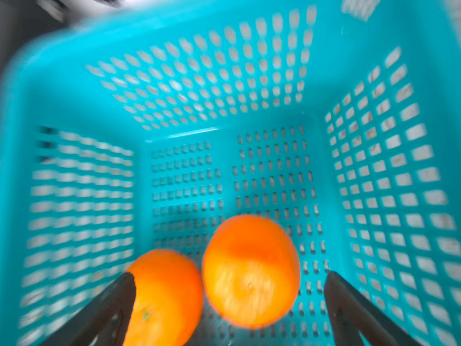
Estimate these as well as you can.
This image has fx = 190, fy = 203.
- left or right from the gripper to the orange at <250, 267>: right
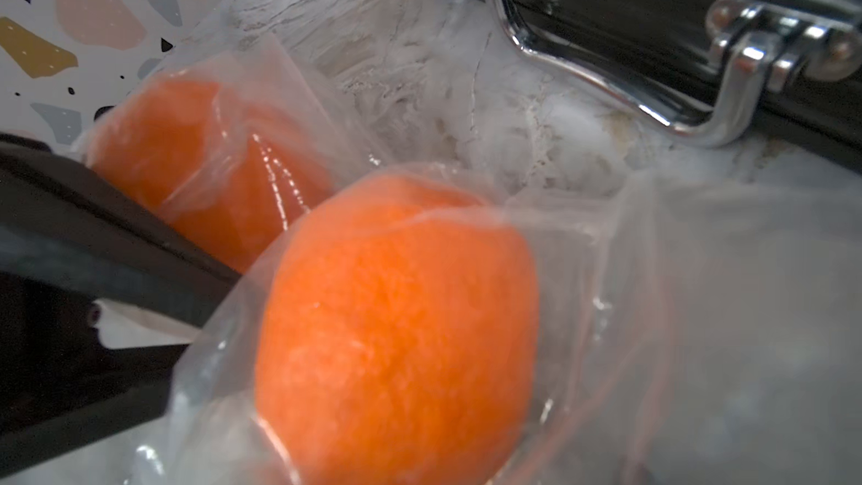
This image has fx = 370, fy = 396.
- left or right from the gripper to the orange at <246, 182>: left
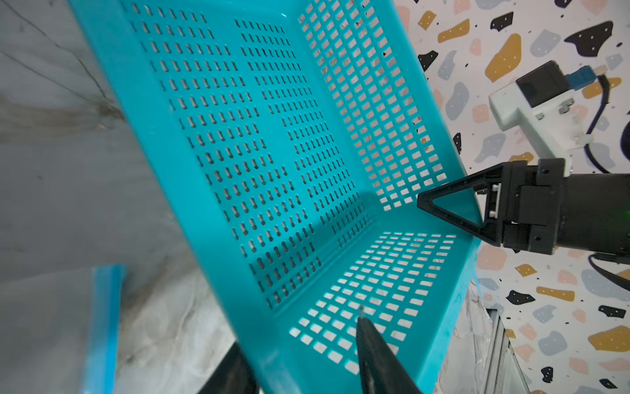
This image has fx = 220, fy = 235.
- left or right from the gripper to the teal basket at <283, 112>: left
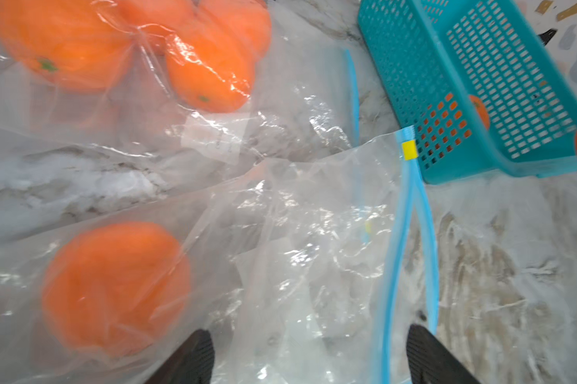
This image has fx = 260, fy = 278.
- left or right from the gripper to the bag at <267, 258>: left
